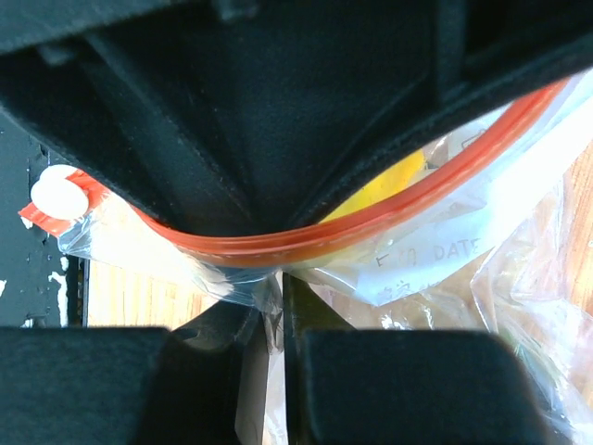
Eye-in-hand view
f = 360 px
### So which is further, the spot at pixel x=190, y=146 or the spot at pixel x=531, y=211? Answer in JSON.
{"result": "spot at pixel x=531, y=211"}

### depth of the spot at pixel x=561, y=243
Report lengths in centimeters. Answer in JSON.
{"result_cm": 17.7}

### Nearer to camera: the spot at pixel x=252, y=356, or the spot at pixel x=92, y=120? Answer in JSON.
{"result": "spot at pixel x=92, y=120"}

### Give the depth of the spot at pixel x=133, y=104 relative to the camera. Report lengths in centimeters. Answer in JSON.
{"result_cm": 6.5}

